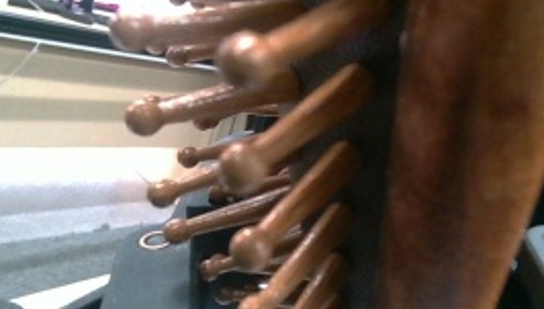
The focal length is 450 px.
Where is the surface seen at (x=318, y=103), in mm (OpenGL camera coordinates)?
(6, 6, -56)

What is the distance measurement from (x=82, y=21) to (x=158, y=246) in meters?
1.574

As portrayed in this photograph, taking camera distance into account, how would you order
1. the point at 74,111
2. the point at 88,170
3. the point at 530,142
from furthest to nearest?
the point at 88,170, the point at 74,111, the point at 530,142

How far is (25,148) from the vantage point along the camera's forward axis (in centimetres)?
143.0

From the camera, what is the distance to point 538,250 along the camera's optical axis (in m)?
0.073

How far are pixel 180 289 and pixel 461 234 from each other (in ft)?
0.138

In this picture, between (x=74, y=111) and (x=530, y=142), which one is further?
(x=74, y=111)

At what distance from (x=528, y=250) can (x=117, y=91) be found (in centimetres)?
160.4

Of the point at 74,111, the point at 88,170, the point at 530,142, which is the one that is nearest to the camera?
the point at 530,142

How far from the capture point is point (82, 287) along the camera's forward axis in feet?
1.534

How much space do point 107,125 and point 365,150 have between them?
162.9cm

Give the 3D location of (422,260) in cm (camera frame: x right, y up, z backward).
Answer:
(1.9, -1.4, -5.6)

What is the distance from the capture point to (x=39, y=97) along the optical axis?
139.6cm

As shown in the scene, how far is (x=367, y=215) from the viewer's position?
0.066m

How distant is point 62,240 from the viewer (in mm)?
1645

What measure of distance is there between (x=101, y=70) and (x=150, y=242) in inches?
60.35

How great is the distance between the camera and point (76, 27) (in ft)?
3.469

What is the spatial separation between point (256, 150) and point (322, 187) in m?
0.014

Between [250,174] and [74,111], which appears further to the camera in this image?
[74,111]

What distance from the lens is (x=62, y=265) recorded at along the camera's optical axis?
1534 millimetres

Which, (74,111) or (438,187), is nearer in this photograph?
(438,187)

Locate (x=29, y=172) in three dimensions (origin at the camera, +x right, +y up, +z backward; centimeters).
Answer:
(-88.5, -6.9, -164.6)

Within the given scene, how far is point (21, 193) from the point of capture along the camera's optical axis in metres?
1.656
